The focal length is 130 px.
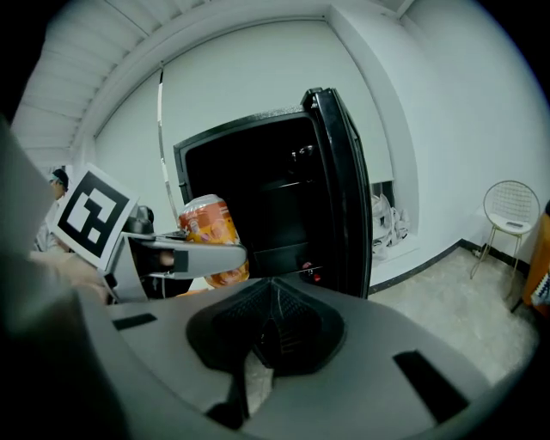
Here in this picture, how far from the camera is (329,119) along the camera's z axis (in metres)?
0.202

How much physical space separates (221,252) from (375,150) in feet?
3.734

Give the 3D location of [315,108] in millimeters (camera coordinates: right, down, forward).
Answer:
(89, -240, 229)

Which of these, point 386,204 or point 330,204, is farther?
point 386,204

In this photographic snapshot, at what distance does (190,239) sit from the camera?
12.9 centimetres

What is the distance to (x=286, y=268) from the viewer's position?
0.622m

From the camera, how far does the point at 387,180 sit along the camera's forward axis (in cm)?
79.6

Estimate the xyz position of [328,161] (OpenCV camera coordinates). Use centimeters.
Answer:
(10.9, -11.6, 24.4)

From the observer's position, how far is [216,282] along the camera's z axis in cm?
13.8

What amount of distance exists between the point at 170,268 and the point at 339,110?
0.337 m

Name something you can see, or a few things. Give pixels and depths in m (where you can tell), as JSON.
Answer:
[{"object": "white chair", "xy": [513, 210]}, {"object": "dark fridge shelves", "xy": [266, 189]}, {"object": "can", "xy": [210, 224], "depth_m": 0.134}]

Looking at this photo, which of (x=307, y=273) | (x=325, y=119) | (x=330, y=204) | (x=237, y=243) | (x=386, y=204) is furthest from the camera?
(x=386, y=204)

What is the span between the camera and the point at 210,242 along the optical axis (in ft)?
0.432

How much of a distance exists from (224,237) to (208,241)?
19 millimetres

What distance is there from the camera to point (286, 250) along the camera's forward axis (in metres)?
0.601

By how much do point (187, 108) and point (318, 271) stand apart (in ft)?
4.561

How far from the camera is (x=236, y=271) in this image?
0.145 m
